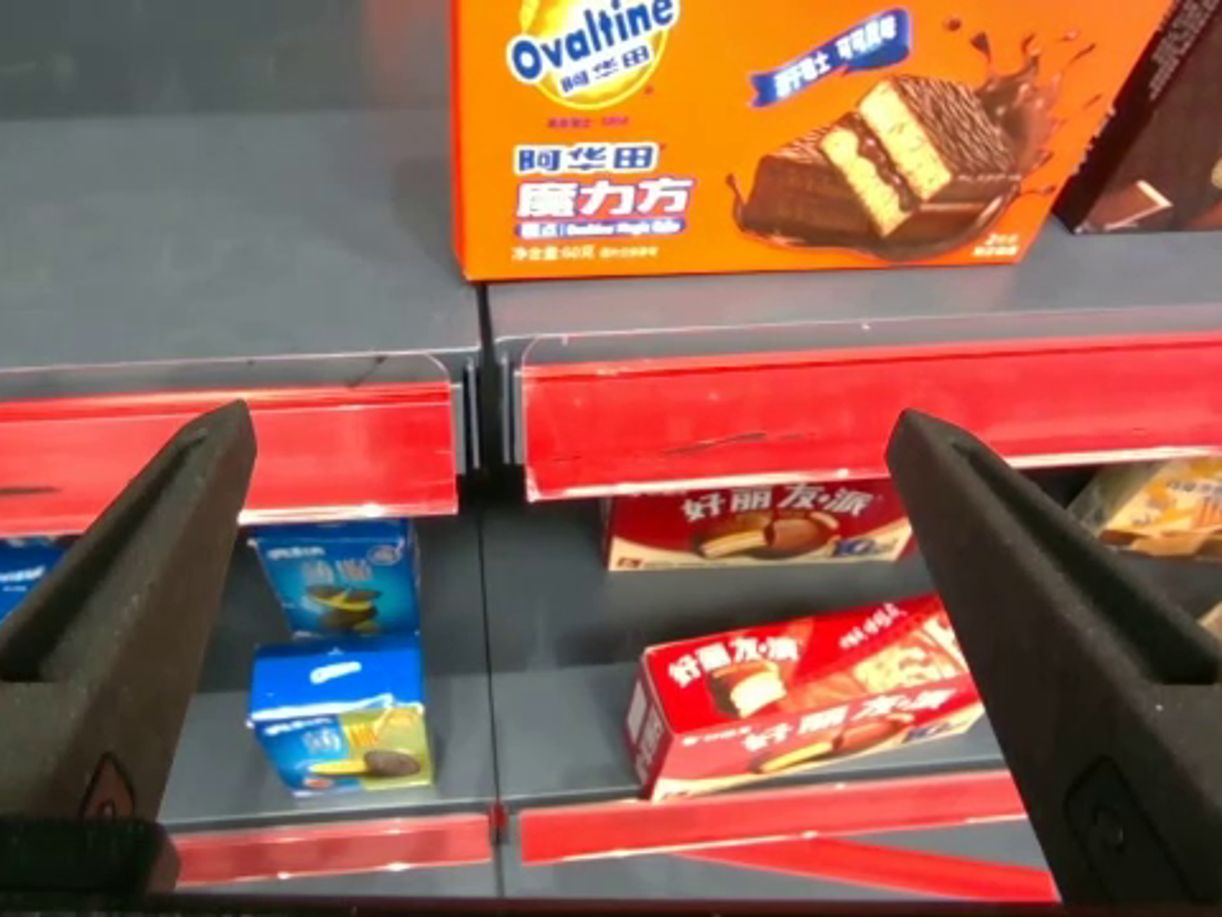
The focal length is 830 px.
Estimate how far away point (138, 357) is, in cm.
23.4
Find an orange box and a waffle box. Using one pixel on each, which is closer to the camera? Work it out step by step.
Orange box: pixel (744, 136), depth ≈ 21.8 cm
Waffle box: pixel (767, 701), depth ≈ 48.4 cm
Compare the depths: 21.8 < 48.4
Closer to the camera: orange box
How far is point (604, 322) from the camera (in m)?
0.241
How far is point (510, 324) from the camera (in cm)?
24.1
